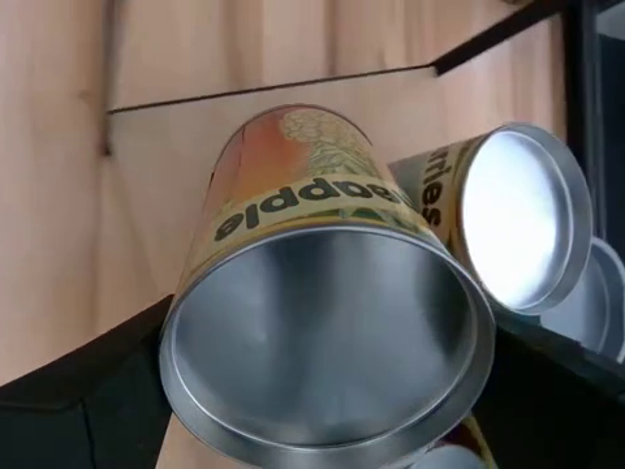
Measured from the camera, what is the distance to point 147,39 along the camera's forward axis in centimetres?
23.3

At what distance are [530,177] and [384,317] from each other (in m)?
0.11

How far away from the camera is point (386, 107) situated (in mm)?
257

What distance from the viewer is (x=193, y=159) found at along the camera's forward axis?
0.658ft

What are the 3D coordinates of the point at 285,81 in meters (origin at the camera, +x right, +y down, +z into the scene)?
(-0.018, -0.099, 0.273)

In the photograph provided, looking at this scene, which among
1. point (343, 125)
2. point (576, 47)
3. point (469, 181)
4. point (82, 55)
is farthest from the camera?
point (576, 47)

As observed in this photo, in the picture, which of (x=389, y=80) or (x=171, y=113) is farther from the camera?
(x=389, y=80)

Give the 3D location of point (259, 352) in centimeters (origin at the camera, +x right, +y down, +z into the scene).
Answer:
(-1.2, 2.6, 9.3)

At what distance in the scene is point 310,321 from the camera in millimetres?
93

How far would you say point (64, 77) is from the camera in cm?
21.2

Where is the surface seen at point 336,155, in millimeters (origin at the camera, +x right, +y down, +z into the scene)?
(6, -19, 102)

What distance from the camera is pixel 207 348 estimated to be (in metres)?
0.09

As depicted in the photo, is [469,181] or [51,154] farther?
[51,154]

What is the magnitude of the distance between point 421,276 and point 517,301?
0.10 metres

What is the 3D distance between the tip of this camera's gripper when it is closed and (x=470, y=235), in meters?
0.07

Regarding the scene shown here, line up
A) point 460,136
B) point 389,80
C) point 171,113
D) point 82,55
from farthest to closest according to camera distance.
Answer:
1. point 460,136
2. point 389,80
3. point 82,55
4. point 171,113

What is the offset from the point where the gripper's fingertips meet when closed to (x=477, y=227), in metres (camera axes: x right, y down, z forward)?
(0.056, -0.022, 0.046)

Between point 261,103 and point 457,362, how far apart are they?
0.17 metres

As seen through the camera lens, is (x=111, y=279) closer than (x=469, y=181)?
No

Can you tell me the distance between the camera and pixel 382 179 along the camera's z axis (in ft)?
0.33

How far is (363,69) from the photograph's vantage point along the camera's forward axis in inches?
11.92

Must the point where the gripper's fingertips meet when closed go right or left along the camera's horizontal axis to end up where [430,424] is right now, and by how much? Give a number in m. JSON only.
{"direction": "right", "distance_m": 0.025}

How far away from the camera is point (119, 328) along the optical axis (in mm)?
80

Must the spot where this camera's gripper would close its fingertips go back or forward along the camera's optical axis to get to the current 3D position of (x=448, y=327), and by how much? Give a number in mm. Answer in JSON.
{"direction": "back", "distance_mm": 19}

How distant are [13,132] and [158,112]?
77 mm

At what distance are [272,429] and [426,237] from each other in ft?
0.19

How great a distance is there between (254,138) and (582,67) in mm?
401
